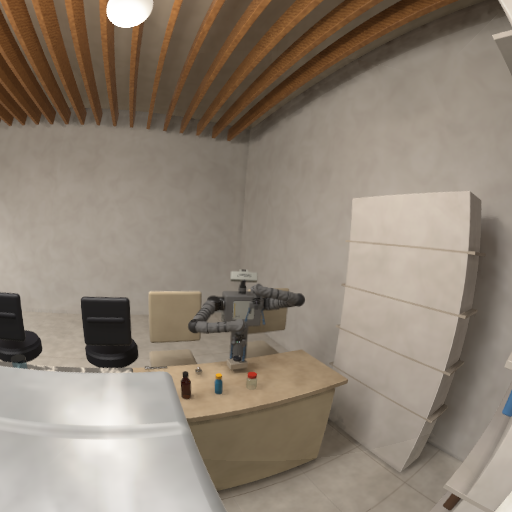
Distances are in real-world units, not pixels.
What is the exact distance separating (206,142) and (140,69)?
2.375m

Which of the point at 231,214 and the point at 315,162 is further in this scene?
the point at 231,214

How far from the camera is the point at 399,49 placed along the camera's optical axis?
78.48 inches

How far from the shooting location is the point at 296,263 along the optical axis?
3.916 m

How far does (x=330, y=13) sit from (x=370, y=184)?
1889 millimetres

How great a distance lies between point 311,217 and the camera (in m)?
3.609

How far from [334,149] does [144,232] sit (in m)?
3.856

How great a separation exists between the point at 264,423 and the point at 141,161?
5065mm

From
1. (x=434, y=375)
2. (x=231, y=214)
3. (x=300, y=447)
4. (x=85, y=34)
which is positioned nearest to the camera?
(x=434, y=375)

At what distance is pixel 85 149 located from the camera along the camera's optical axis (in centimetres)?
418.2

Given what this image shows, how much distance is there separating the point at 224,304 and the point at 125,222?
370.8 centimetres

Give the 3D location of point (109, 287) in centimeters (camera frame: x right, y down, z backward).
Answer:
(-297.5, 64.0, -471.4)

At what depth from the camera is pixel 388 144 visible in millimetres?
2365

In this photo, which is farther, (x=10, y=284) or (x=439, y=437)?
(x=10, y=284)

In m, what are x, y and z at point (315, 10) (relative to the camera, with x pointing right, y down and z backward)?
(0.635, -2.620, -1.862)

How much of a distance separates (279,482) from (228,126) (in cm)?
619.4

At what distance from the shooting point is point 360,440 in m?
1.842

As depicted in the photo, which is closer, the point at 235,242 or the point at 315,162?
the point at 315,162

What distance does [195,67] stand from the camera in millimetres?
3145

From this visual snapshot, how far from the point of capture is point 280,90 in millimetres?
3181

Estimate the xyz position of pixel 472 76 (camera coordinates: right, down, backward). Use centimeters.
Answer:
(192.0, -159.2, -134.7)

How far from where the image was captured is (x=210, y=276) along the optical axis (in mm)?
5649

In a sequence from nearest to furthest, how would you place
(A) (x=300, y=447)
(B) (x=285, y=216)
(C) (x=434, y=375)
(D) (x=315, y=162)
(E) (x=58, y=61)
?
(C) (x=434, y=375), (A) (x=300, y=447), (E) (x=58, y=61), (D) (x=315, y=162), (B) (x=285, y=216)
